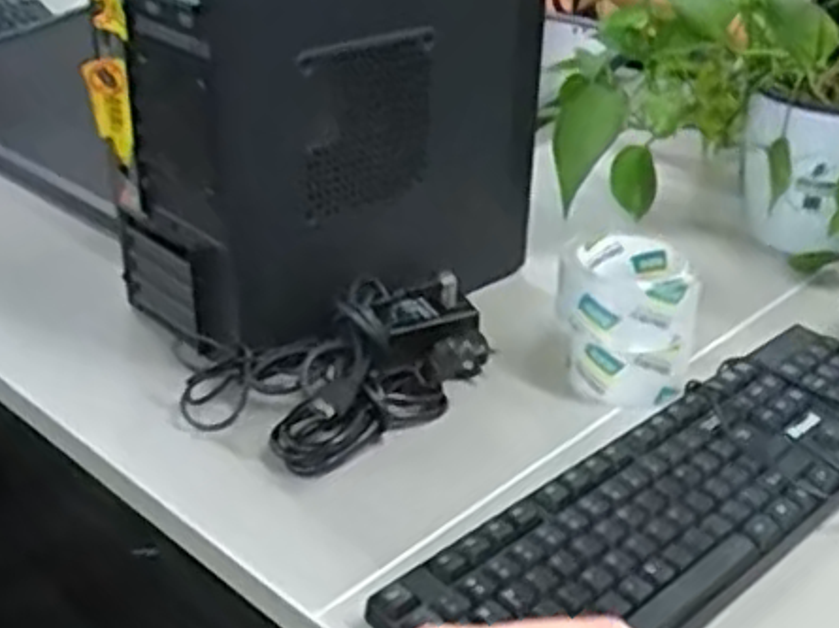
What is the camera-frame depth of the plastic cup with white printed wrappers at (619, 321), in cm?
78.4
